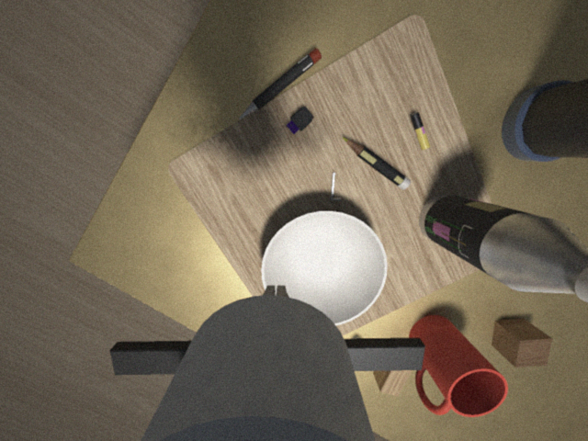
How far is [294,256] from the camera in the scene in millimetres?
352

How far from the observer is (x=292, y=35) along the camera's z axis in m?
0.293

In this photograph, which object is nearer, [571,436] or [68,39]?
[571,436]

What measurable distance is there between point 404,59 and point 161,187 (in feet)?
1.094

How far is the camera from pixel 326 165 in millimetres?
327

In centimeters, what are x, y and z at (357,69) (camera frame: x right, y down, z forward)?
(7.4, -17.5, 30.0)

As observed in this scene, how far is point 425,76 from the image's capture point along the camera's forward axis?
0.996 feet

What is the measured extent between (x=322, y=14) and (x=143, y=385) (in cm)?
146.8

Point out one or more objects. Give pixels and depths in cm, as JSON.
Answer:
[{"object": "plug", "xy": [299, 119], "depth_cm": 30.4}, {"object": "bowl", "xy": [327, 264], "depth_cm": 35.6}, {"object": "bottle", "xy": [509, 244], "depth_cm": 21.0}, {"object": "hex key", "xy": [333, 189], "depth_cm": 33.1}, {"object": "battery", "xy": [420, 130], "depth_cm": 30.9}, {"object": "marker", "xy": [378, 164], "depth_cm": 31.3}]

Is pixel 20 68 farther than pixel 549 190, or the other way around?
pixel 20 68

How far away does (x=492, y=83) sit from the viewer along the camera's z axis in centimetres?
30.9

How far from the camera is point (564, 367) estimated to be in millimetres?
416

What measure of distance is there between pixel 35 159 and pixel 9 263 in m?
0.433

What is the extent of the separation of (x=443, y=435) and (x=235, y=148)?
1.907 ft

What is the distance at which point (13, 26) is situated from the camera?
801 millimetres

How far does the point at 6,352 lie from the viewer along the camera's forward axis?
1092 millimetres

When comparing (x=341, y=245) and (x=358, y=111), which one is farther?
(x=341, y=245)

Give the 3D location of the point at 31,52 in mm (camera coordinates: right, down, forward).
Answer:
(-832, -532, 820)
